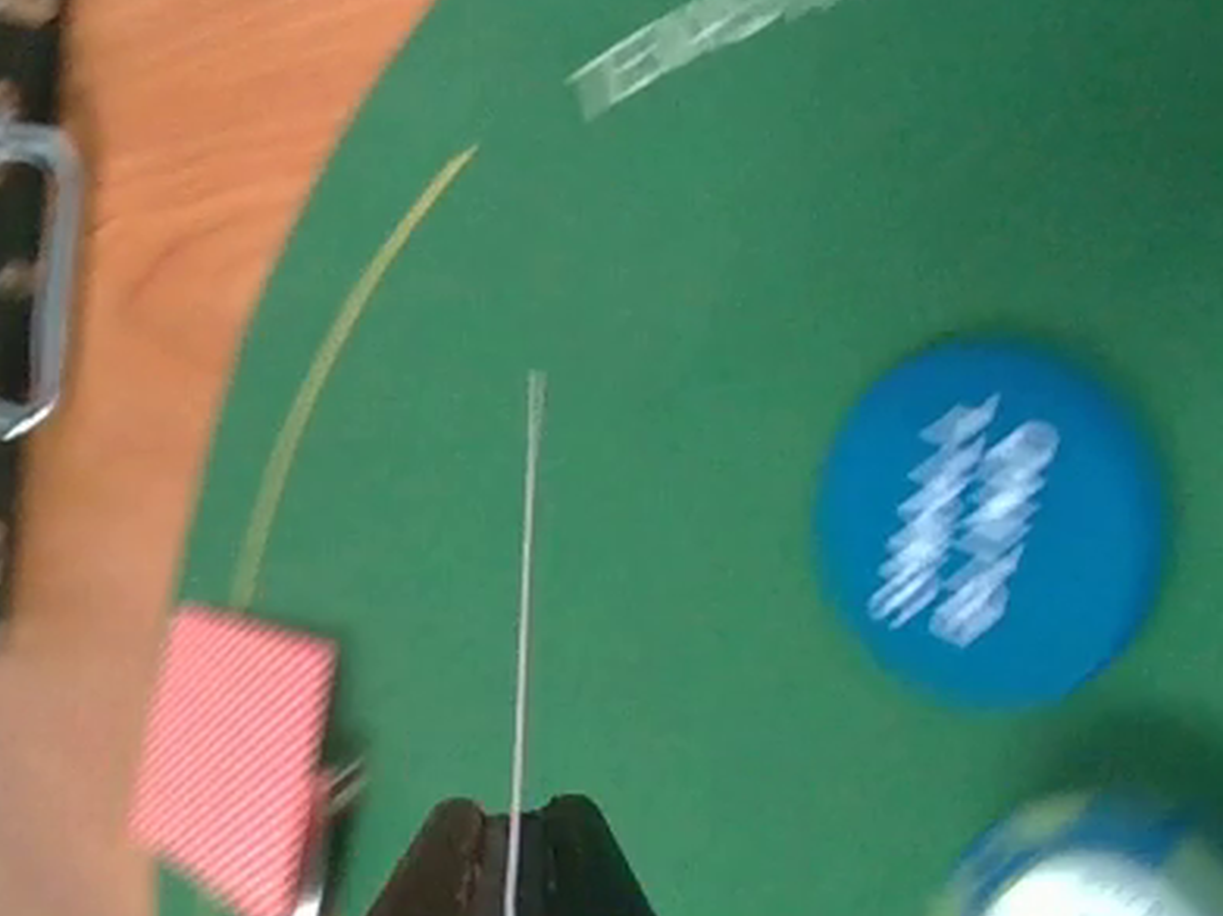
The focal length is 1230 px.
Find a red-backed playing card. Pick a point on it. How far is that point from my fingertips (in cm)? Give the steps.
Where the fingertips would meet: pixel (524, 863), depth ≈ 9.5 cm
Red-backed playing card: pixel (229, 783), depth ≈ 30.6 cm
Forward = object depth - fingertip depth = 30.6 - 9.5 = 21.1 cm
Right of the fingertips ≈ -7.1 cm
Down from the fingertips ≈ 5.5 cm
Straight-line distance = √(forward² + right² + down²) = √(21.1² + (-7.1)² + 5.5²) = 22.9 cm
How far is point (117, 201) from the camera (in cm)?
39.4
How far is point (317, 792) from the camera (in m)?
0.28
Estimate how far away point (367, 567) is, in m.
0.28
